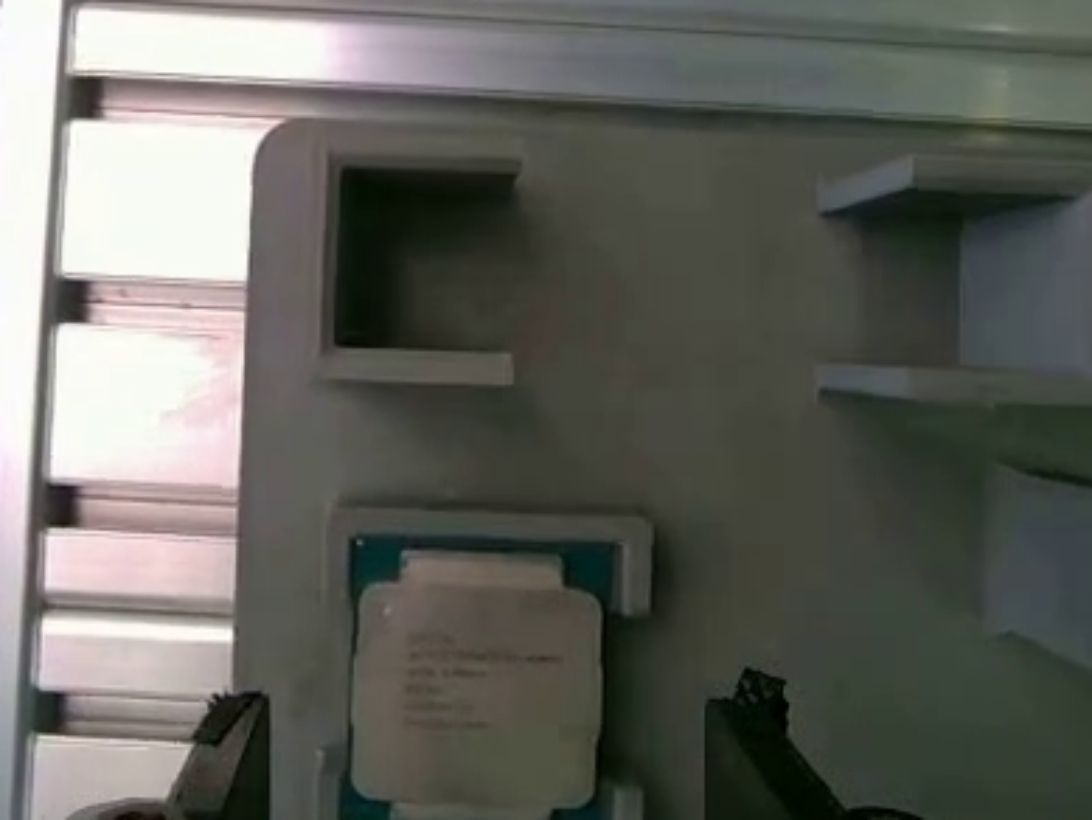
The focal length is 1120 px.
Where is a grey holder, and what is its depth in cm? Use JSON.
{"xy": [989, 287], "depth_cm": 19.9}
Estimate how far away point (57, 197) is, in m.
0.218
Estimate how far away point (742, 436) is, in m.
0.209
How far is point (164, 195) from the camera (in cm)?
21.7
